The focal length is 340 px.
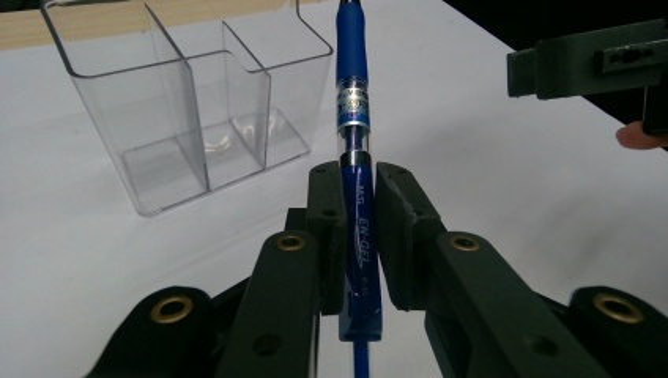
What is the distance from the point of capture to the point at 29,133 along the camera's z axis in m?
0.23

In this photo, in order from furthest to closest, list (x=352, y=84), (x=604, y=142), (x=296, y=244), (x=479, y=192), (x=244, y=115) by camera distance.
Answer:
(x=604, y=142), (x=479, y=192), (x=244, y=115), (x=352, y=84), (x=296, y=244)

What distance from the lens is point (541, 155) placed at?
317 mm

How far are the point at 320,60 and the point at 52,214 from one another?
7.07 inches

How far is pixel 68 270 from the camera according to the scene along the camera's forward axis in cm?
18.1

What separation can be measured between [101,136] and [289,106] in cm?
9.8

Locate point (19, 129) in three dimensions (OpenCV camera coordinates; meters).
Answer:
(-0.211, -0.040, 0.228)

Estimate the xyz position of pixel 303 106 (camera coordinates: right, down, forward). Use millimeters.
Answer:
(-20, -52, 216)

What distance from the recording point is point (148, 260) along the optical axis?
0.19 m

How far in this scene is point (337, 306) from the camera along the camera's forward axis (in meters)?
0.08

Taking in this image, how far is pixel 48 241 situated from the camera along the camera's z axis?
0.19 m

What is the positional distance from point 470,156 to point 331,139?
122 mm

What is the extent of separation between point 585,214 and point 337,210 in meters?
0.29

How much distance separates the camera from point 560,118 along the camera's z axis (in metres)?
0.36

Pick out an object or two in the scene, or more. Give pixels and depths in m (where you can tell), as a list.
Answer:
- clear organiser (188, 101)
- blue pen (352, 101): 0.104 m

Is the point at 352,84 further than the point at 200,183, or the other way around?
the point at 200,183

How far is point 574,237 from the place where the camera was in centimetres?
26.3

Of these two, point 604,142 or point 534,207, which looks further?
point 604,142
